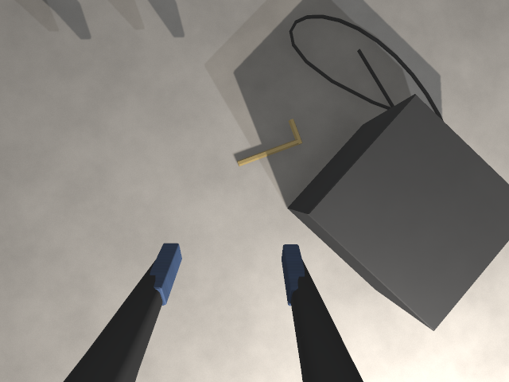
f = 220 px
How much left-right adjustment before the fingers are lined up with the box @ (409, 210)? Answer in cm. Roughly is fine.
Roughly 12 cm to the right.
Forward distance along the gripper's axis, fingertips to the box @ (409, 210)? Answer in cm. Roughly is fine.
4 cm forward.
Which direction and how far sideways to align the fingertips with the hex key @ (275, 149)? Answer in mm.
Something like 35 mm to the right.
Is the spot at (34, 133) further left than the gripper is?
Yes.
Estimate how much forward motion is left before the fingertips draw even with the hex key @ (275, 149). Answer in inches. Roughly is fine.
5 in.
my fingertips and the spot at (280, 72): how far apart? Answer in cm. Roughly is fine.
19 cm from the fingertips.
